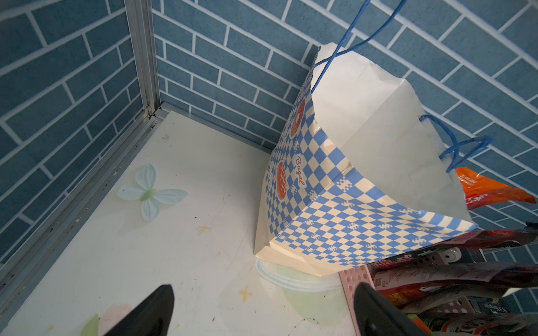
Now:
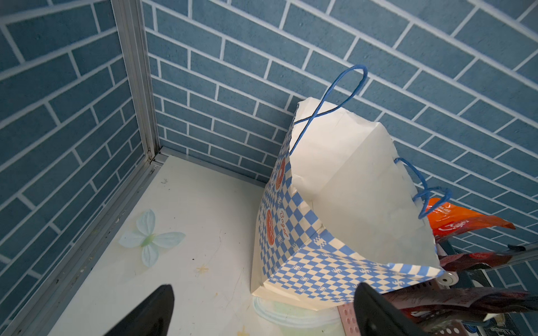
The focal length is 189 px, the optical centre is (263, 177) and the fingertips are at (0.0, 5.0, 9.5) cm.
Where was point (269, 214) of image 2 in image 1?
[282, 166]
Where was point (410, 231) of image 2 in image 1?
[435, 191]
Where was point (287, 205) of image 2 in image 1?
[306, 148]
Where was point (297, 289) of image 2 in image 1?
[305, 249]
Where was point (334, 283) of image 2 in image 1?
[346, 242]
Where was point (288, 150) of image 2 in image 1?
[309, 89]
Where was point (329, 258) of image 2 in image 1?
[349, 209]
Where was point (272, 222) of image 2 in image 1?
[285, 173]
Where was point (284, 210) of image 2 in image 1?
[302, 155]
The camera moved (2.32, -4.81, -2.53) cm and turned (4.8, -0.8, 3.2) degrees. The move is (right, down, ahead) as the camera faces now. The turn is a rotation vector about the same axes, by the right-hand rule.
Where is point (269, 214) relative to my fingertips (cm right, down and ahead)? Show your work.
Same point in image 1: (282, 166)
Lens distortion: small, but non-square pixels can throw off triangulation
Depth: about 30.2 cm
Right of the camera: about 1.0 cm
Down from the camera: about 5.4 cm
From the fingertips = (right, down, depth) - fingertips = (1.0, 5.4, 30.2) - (0.0, 5.0, 9.5) = (1.0, 0.4, 20.7) cm
Between the fingers? no
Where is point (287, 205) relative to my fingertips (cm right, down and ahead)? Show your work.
Same point in image 1: (306, 148)
Lens distortion: small
Corrected for the turn = (306, 148) rotated by (-4.8, 0.8, -3.2) degrees = (307, 162)
Parallax in y = 162 - 205 = -43 px
Pixels from centre = 162 - 177 = -15 px
Depth = (focal length * move down - pixels from centre * move ahead) / parallax = (189 * (-4.81) - (-15) * (-2.53)) / (-43) = (-909.09 - 37.95) / (-43) = -947.04 / (-43) = 22.0 cm
Right of the camera: about 2.8 cm
Down from the camera: about 3.0 cm
From the fingertips = (right, down, depth) - fingertips = (2.8, 3.0, 22.0) - (0.0, 5.0, 9.5) = (2.8, -2.0, 12.5) cm
Between the fingers? no
